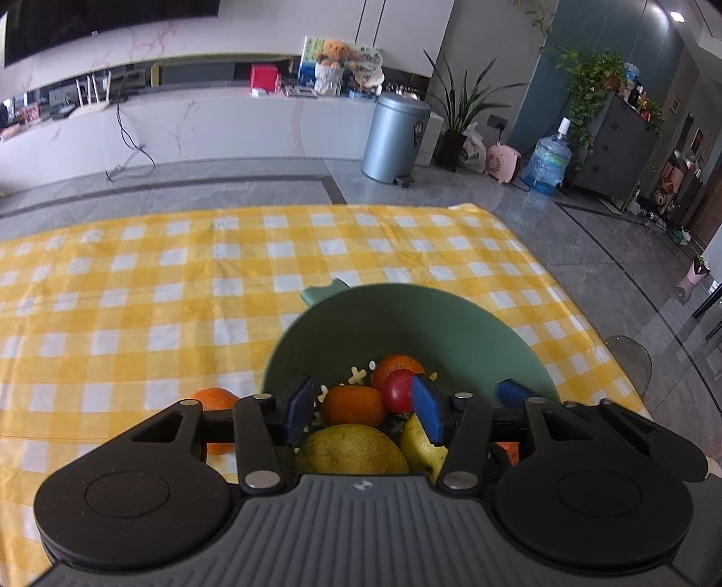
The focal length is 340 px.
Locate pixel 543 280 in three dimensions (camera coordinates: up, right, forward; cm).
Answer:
(3.2, 26.8, 44.9)

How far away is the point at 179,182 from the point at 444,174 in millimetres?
1356

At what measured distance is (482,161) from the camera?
1.856 metres

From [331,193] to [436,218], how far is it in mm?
909

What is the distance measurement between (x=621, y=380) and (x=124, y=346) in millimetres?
560

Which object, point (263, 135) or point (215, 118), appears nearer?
point (215, 118)

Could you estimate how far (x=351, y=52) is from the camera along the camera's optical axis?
4.416ft

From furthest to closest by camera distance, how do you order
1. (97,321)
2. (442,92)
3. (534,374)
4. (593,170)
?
1. (593,170)
2. (442,92)
3. (97,321)
4. (534,374)

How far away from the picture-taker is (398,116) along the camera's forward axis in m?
1.261

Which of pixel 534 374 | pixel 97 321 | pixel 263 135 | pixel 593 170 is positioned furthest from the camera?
pixel 593 170

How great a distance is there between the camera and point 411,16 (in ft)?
4.213

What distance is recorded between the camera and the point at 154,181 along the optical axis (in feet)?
3.754

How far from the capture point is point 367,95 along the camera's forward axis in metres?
1.471

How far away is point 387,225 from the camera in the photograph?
1.472 ft

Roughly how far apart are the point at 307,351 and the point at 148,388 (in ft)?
0.454

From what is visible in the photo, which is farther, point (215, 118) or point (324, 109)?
point (324, 109)

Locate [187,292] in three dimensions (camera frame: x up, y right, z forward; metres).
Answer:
(0.009, -0.171, 0.297)

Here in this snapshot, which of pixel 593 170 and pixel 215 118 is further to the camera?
pixel 593 170

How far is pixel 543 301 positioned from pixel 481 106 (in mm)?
1597

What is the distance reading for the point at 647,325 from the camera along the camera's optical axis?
123.1 centimetres

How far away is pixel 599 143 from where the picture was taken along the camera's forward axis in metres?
1.871

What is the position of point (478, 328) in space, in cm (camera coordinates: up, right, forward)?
(-2.1, 9.0, 25.1)

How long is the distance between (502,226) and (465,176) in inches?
57.67
